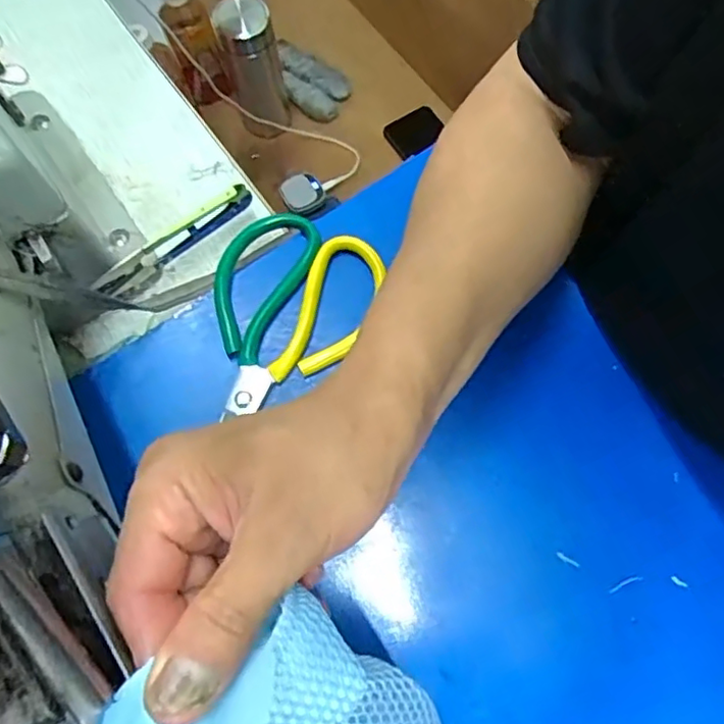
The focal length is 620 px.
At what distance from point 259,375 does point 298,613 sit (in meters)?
0.20

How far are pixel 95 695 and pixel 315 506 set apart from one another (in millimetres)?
80

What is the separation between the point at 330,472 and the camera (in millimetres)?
208

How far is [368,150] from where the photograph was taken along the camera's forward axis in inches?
36.51

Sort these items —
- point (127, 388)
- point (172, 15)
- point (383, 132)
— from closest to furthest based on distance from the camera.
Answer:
1. point (127, 388)
2. point (172, 15)
3. point (383, 132)

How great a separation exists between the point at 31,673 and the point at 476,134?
28.2cm

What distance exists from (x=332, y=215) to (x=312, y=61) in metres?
0.65

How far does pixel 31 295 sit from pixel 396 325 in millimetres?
167

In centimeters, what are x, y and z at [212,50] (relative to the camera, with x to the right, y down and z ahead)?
(-21.3, -44.6, 87.2)

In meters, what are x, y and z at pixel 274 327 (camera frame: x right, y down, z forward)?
(-0.055, -0.022, 0.394)

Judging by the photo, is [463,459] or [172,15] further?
[172,15]

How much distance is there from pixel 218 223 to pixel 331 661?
0.31 metres

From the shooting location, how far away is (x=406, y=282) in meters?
0.27

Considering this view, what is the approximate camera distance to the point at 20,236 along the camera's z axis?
32.1 cm

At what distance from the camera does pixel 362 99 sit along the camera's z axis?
36.63 inches

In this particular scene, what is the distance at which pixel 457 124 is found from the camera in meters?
0.32

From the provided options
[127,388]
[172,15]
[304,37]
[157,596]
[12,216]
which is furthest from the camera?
[304,37]

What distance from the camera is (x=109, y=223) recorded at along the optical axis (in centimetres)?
42.8

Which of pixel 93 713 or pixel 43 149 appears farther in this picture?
pixel 43 149

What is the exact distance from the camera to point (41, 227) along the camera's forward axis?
0.33 meters

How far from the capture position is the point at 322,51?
1.33m

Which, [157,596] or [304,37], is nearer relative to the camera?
[157,596]

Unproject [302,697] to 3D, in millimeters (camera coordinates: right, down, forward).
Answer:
(-17, 97, 184)
